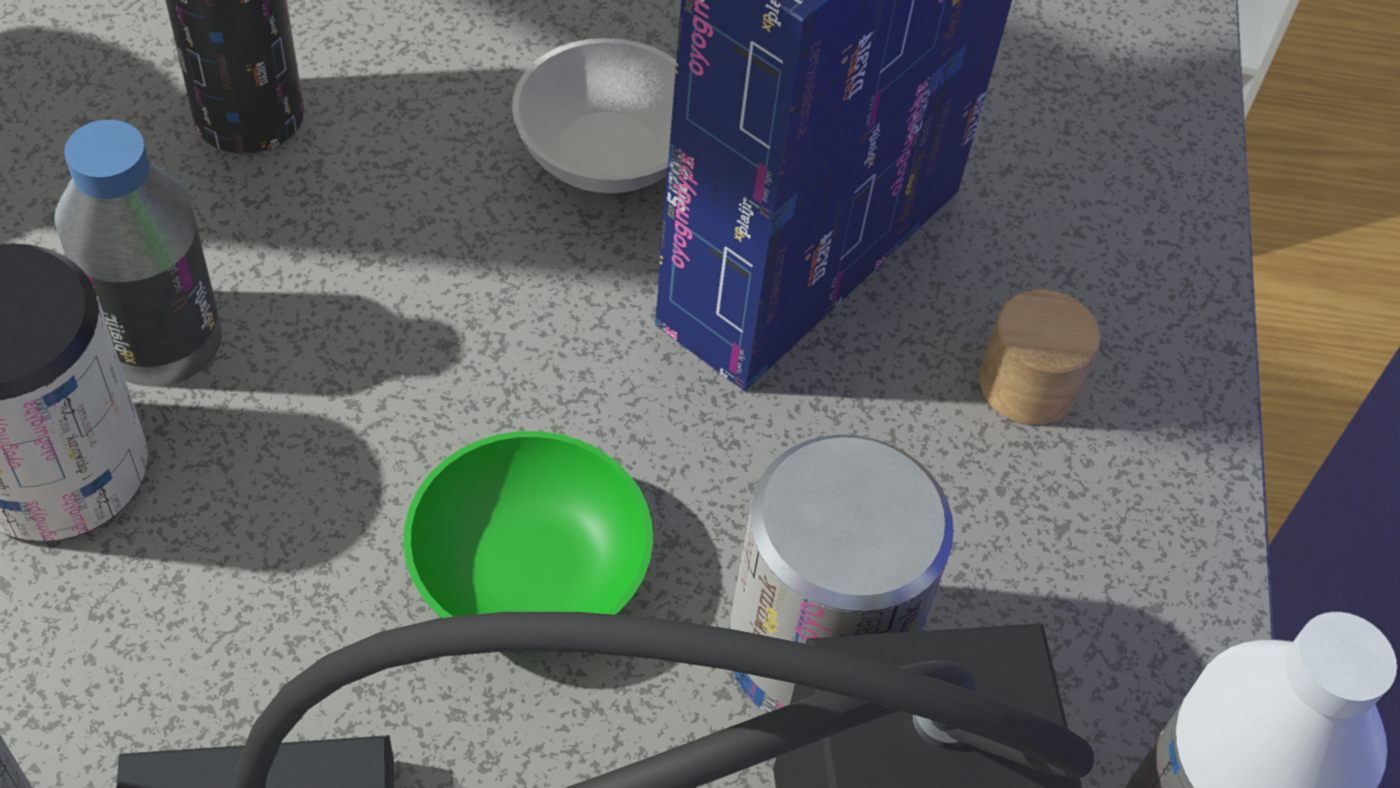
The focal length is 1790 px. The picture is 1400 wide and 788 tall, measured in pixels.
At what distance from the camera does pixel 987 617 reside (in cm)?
75.0

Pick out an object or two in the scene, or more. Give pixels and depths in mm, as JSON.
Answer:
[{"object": "can", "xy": [839, 548], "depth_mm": 636}, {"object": "bowl", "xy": [527, 528], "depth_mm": 754}]

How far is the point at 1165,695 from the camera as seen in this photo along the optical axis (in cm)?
73.5

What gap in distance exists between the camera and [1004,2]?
0.774 meters

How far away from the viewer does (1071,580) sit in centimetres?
76.3

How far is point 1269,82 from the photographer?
216.1cm

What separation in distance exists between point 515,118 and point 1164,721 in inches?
15.74

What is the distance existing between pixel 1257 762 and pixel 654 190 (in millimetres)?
420

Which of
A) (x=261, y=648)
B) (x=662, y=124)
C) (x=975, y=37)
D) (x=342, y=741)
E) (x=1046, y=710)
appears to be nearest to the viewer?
(x=1046, y=710)

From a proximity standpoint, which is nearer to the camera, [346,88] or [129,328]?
[129,328]

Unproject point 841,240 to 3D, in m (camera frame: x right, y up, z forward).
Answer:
(0.062, 0.068, 0.789)

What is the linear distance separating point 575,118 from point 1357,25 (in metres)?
1.635

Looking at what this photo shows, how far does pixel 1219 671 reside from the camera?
0.597 m

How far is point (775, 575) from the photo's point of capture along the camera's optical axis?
0.634 meters

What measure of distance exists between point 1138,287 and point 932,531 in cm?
26.9

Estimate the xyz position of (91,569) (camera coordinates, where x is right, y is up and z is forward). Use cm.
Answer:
(-24.9, -7.2, 73.4)

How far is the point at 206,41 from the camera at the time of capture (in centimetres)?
80.1

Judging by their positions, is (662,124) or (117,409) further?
(662,124)
